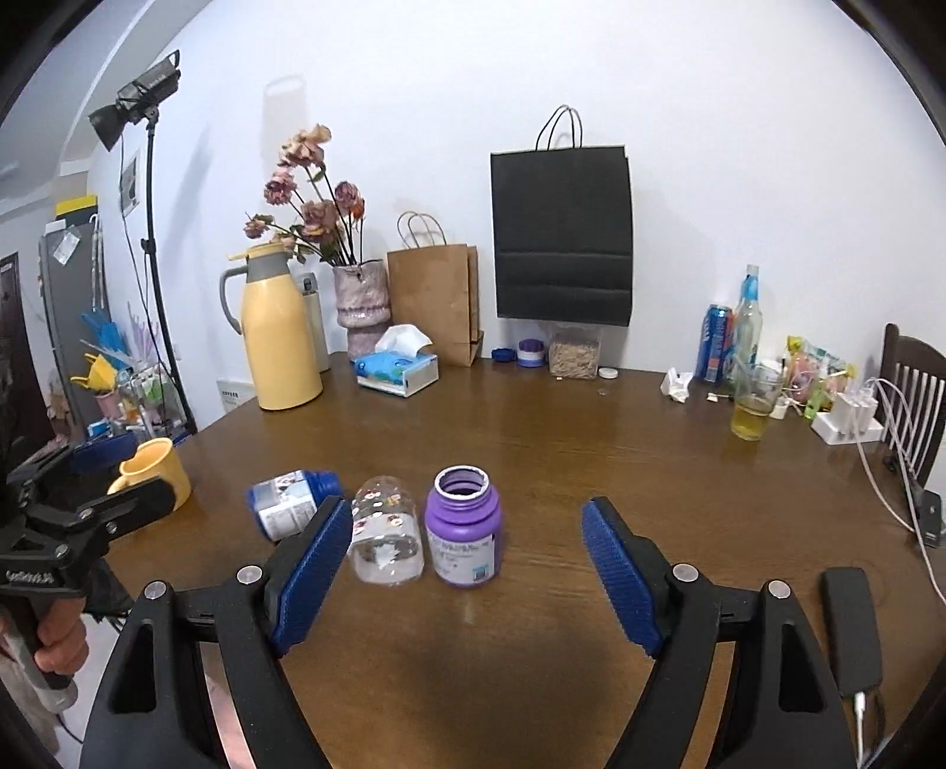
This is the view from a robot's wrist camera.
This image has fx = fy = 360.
At what distance from the camera does the cup at (165, 468) appear? -> About 34.8 cm.
Measured side to side, is the purple jar at (465, 516) larger than 10 cm? -> Nope.
What's the camera's distance to the bottle at (385, 553)? -> About 27.4 cm.
